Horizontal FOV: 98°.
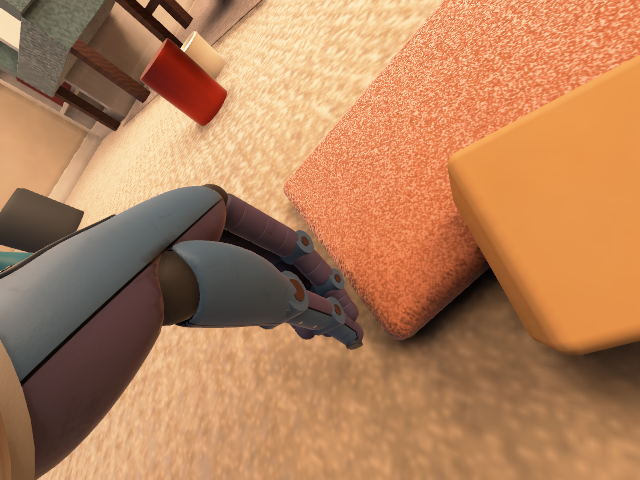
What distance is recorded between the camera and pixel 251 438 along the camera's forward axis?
0.777 feet

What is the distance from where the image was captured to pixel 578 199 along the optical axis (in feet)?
0.328

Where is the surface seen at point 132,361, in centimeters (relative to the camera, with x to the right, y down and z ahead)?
(-4.3, 2.8, 6.5)

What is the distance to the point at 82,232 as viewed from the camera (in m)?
0.078

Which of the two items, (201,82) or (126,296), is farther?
(201,82)

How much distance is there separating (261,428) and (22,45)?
2146 millimetres

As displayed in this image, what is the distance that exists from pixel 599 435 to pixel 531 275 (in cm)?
9.0

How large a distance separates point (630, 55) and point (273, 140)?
0.372 metres

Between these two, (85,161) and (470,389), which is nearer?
(470,389)

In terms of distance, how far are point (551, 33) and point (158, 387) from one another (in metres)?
0.513

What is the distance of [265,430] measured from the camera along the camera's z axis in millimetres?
231

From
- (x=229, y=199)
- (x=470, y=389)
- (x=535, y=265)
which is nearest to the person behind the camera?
(x=535, y=265)

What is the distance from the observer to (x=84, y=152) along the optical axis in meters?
2.348

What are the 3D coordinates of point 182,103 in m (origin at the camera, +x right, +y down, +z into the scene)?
(-0.312, -0.310, 0.635)

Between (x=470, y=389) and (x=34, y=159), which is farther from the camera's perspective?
(x=34, y=159)

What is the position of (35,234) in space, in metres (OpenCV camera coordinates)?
(-1.216, -0.024, 1.197)

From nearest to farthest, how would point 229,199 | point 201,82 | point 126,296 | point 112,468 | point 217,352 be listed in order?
point 126,296
point 229,199
point 217,352
point 112,468
point 201,82

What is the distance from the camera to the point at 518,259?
0.105 meters

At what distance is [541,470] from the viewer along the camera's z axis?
13.0 centimetres

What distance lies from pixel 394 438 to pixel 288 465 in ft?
0.294

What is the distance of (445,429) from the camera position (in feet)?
0.519

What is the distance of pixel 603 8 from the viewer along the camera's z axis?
6.80 inches

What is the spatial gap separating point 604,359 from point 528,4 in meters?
0.245
